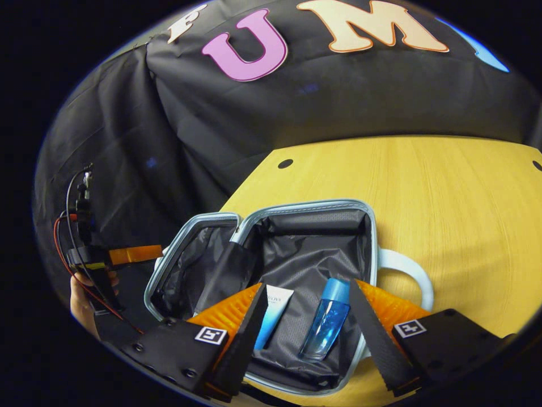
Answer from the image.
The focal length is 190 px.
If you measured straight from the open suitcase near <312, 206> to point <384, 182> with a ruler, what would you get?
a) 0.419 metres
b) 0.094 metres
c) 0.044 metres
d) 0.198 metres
d

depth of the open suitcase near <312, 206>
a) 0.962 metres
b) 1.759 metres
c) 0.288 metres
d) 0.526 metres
c

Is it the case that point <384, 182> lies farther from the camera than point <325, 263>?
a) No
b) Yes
b

